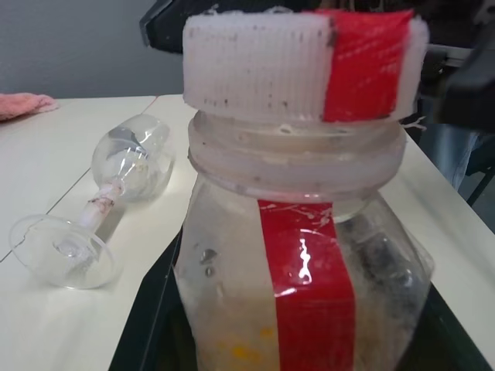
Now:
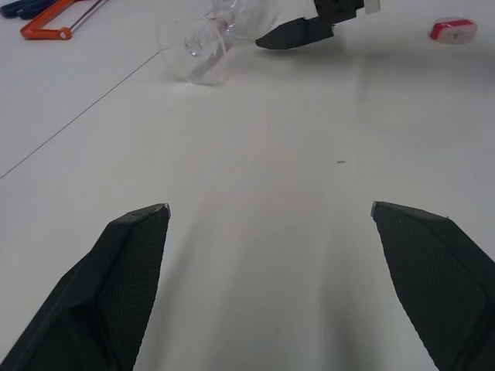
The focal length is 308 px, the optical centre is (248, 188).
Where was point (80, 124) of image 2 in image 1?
out of view
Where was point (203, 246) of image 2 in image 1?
out of view
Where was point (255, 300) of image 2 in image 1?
out of view
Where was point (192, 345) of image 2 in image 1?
out of view
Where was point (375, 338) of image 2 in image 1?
out of view
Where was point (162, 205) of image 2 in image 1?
out of view
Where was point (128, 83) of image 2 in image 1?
out of view
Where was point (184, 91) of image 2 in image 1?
[56, 306]
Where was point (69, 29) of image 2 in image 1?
out of view
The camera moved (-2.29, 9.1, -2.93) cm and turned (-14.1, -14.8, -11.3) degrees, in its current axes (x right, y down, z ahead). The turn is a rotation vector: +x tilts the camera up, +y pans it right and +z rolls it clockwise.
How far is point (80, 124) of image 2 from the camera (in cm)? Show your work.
Same point in image 1: out of view, so can't triangulate
Estimated depth ≈ 25.5 cm
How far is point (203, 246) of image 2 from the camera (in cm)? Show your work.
Same point in image 1: out of view, so can't triangulate
Estimated depth ≈ 16.4 cm
